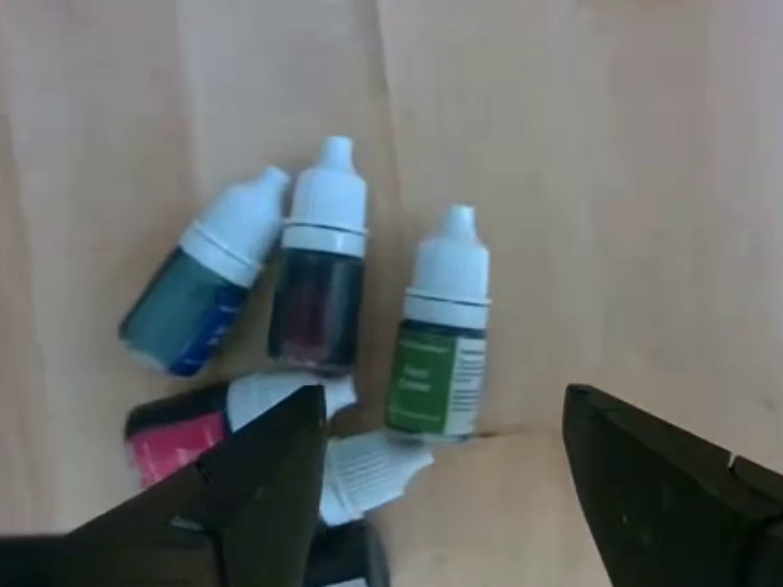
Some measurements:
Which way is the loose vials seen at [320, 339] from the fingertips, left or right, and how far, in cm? Looks like 2.7 centimetres left.
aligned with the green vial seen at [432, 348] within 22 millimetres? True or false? True.
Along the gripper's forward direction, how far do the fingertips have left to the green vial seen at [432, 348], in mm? 9 millimetres more.
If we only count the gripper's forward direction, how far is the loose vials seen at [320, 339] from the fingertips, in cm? That'd be 1.3 centimetres.
